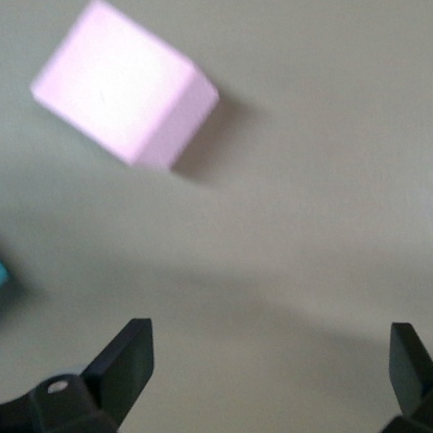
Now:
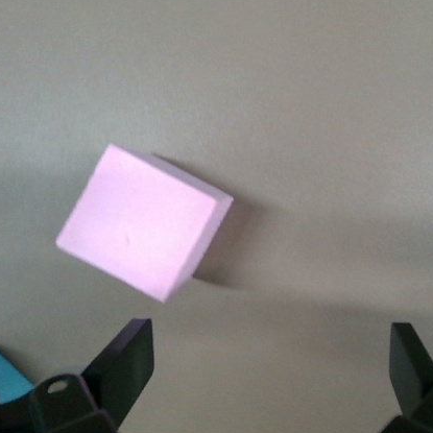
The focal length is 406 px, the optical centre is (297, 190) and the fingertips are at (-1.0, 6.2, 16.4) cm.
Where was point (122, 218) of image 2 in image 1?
[98, 74]
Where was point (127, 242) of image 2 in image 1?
[101, 99]
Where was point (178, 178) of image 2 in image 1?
[160, 42]
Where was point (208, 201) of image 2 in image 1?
[187, 69]
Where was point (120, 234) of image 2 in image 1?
[95, 89]
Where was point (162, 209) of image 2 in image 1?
[140, 69]
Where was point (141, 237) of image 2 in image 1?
[115, 95]
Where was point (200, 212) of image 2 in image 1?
[178, 78]
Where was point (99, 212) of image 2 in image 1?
[77, 64]
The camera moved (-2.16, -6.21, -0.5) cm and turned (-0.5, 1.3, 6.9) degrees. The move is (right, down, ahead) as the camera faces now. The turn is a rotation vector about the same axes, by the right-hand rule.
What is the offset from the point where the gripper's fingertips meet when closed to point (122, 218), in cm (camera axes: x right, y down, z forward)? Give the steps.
In image 1: (98, 74)
Lens distortion: small
With the camera's turn undone = (98, 74) rotated by (0.5, -1.3, -6.9) degrees = (73, 94)
Disparity in y = 94 - 218 = -124 px
Pixels from centre = 94 - 190 = -96 px
Depth = (focal length * move down - pixels from centre * move ahead) / disparity = (406 * (-6.21) - (-96) * (-0.5)) / (-124) = (-2521.26 - 48) / (-124) = -2569.26 / (-124) = 20.7 cm
Right of the camera = (x - centre x) * depth / focal length = (122 - 297) * 20.7 / 406 = -8.9 cm
Down from the camera = (y - centre y) * depth / focal length = (218 - 190) * 20.7 / 406 = 1.4 cm
From the fingertips = (right, down, depth) - fingertips = (-8.9, 1.4, 20.7) - (-1.0, 6.2, 16.4) = (-7.9, -4.8, 4.3) cm
Between the fingers? no
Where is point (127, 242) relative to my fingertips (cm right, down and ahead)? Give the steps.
In image 1: (101, 99)
Lens distortion: small
With the camera's turn undone = (101, 99) rotated by (0.5, -1.3, -6.9) degrees = (79, 119)
Disparity in y = 119 - 242 = -123 px
Pixels from centre = 119 - 190 = -71 px
Depth = (focal length * move down - pixels from centre * move ahead) / disparity = (406 * (-6.21) - (-71) * (-0.5)) / (-123) = (-2521.26 - 35.5) / (-123) = -2556.76 / (-123) = 20.8 cm
Right of the camera = (x - centre x) * depth / focal length = (127 - 297) * 20.8 / 406 = -8.7 cm
Down from the camera = (y - centre y) * depth / focal length = (242 - 190) * 20.8 / 406 = 2.7 cm
From the fingertips = (right, down, depth) - fingertips = (-8.7, 2.7, 20.8) - (-1.0, 6.2, 16.4) = (-7.7, -3.5, 4.4) cm
Between the fingers? no
